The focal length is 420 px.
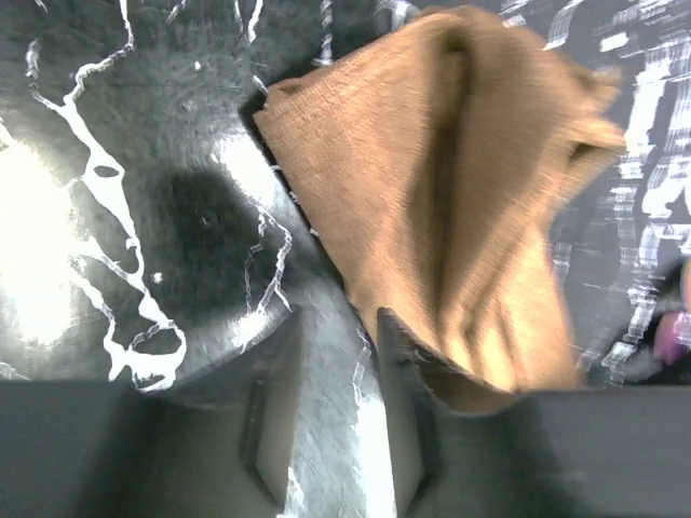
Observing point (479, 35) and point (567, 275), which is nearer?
point (479, 35)

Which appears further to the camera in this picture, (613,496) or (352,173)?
(352,173)

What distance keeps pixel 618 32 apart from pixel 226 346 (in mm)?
227

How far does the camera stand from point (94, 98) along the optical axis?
0.123 metres

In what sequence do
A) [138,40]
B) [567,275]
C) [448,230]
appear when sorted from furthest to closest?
[567,275], [448,230], [138,40]

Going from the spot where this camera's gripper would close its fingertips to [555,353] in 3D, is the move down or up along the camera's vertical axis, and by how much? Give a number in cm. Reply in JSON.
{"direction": "down", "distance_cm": 2.9}

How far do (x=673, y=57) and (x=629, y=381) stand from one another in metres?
0.204

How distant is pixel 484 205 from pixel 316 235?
0.210 feet

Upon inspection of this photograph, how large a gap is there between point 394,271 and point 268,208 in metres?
0.055

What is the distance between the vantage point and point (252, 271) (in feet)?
0.516

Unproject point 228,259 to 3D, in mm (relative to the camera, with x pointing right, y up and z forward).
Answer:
(-43, 1, 153)

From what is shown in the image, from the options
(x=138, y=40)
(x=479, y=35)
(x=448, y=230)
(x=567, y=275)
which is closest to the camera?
(x=138, y=40)

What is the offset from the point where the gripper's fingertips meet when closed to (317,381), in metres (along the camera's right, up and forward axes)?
(-0.011, -0.032, 0.034)

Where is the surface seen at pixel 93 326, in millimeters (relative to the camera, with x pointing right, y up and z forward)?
(-85, -21, 140)

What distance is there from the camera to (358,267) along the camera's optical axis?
16.1cm

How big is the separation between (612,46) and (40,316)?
0.861 feet

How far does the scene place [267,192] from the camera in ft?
0.496

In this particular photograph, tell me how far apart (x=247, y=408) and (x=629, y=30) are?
0.796 ft

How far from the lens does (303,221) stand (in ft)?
0.526

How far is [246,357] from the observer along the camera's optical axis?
9.6 cm

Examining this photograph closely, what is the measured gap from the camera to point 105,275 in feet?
0.451

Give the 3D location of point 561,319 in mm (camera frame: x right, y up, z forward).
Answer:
(114, -30, 222)

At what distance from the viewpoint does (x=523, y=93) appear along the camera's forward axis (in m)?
0.139

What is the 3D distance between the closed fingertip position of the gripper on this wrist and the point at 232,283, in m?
0.043

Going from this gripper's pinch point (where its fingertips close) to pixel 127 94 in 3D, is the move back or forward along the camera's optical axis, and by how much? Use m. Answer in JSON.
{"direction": "back", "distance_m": 0.024}

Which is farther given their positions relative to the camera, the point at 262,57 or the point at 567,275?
the point at 567,275

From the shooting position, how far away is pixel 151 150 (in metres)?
0.132
